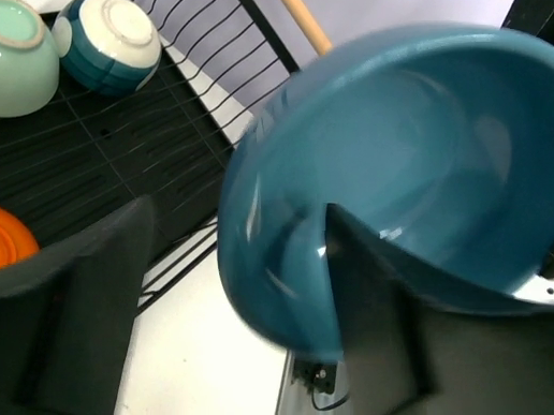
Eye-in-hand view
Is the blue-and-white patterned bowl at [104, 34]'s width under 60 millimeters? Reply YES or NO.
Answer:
NO.
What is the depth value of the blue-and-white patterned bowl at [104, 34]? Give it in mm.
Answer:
414 millimeters.
